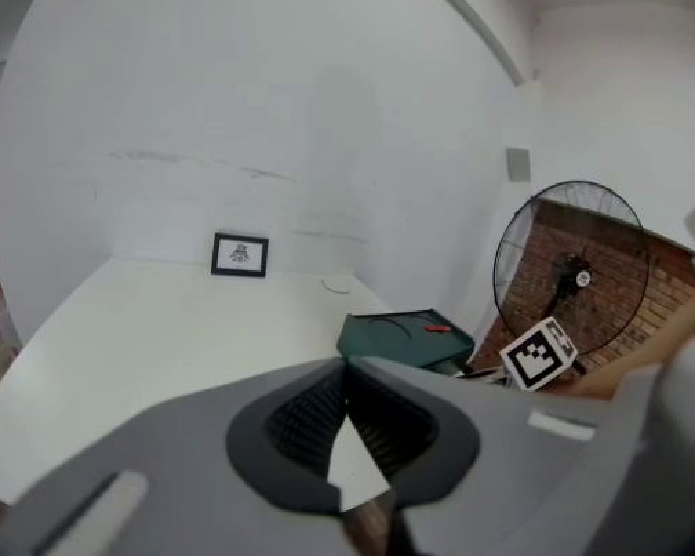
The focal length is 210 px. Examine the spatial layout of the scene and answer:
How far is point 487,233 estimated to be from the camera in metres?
1.154

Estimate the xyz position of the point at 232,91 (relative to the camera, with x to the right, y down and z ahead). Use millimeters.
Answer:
(-283, -457, 353)

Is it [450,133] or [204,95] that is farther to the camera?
[450,133]

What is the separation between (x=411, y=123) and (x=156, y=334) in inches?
36.17

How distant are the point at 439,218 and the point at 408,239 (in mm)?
197

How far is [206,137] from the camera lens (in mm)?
378

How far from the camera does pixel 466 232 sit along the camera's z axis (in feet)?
3.378

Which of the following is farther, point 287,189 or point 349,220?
point 349,220

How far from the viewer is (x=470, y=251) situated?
3.697 feet

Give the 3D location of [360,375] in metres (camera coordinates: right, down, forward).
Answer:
(0.006, 0.045, 0.091)

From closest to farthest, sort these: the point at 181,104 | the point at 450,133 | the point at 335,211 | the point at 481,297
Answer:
the point at 181,104 < the point at 335,211 < the point at 450,133 < the point at 481,297

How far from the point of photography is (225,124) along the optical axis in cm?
38.7

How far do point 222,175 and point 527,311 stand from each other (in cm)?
173.8

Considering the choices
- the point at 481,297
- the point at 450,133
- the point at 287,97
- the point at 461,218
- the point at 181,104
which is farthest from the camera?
the point at 481,297

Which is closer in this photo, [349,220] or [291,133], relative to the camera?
[291,133]

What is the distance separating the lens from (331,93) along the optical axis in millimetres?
461

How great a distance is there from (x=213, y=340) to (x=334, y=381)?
31.2cm

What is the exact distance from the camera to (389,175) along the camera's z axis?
2.197ft

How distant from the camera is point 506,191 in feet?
3.531

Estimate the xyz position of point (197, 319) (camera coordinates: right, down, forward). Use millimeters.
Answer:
(-276, 82, 333)

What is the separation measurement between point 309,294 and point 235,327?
0.237m

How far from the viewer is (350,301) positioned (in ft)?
1.945

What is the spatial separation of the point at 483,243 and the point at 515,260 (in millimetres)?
269
